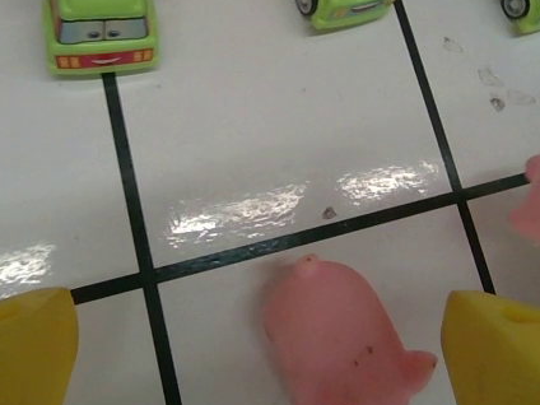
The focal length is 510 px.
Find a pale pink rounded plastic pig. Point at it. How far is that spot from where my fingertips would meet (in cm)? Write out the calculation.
Where the fingertips would meet: at (259, 313), depth ≈ 9.4 cm
Pale pink rounded plastic pig: at (352, 376), depth ≈ 11.4 cm
Ahead = object depth − fingertip depth = 11.4 − 9.4 = 2.0 cm
Right of the fingertips ≈ 2.1 cm
Down from the fingertips ≈ 2.2 cm
Distance = √(ahead² + right² + down²) = √(2.0² + 2.1² + 2.2²) = 3.6 cm
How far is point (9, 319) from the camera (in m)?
0.08
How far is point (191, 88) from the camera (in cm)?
14.8
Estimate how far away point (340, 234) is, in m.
0.15
